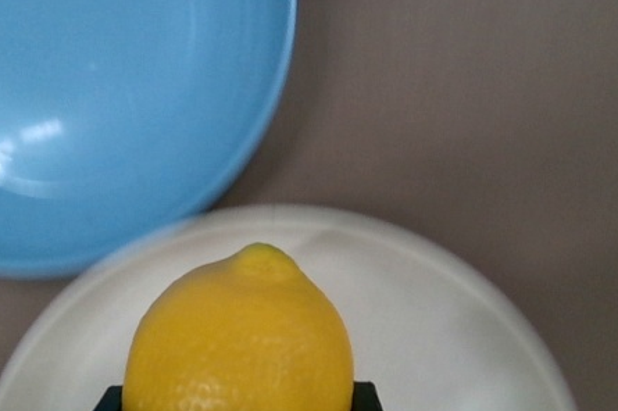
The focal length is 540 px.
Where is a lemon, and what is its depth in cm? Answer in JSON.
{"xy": [236, 396], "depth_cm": 11.7}
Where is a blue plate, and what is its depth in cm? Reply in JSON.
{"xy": [60, 47], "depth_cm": 21.2}
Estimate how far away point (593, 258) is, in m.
0.216
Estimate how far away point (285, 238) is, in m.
0.195
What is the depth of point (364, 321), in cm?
20.7
